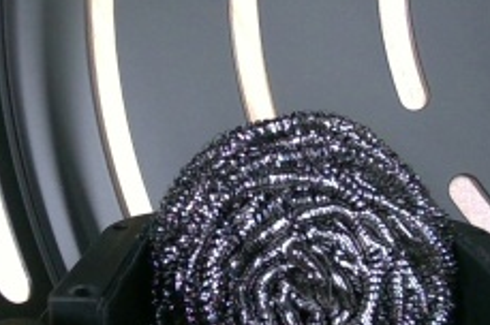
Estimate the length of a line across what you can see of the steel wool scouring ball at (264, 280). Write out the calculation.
Real size ≈ 4.6 cm
Opposite edges: (155, 280), (450, 280)
Apparent size = 450 − 155 = 295 px
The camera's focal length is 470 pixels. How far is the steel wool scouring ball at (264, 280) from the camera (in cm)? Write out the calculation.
Depth = focal length × real size / apparent size = 470 × 4.6 / 295 = 7.3 cm
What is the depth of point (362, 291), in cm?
6.6
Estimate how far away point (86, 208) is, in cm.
13.1
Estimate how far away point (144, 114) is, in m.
0.13
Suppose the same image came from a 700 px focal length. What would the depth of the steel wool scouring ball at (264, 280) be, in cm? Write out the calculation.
Depth = focal length × real size / apparent size = 700 × 4.6 / 295 = 10.9 cm
